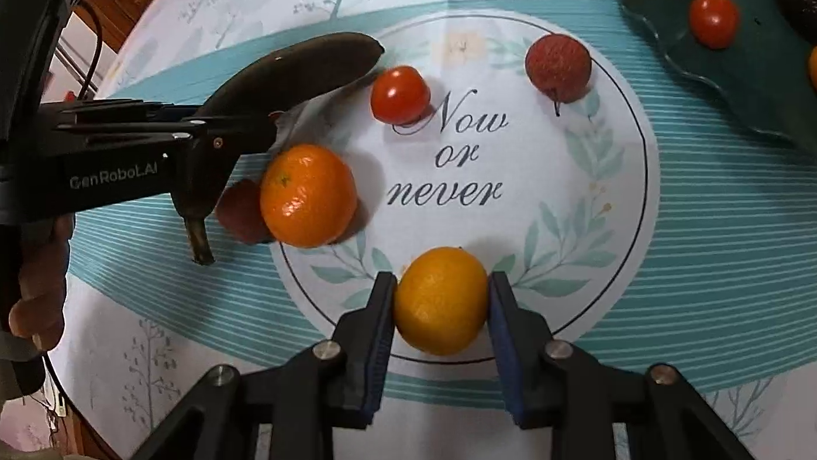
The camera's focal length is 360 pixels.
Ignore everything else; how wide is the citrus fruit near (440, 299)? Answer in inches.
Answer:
1.1 in
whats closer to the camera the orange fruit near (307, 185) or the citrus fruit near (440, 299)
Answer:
the citrus fruit
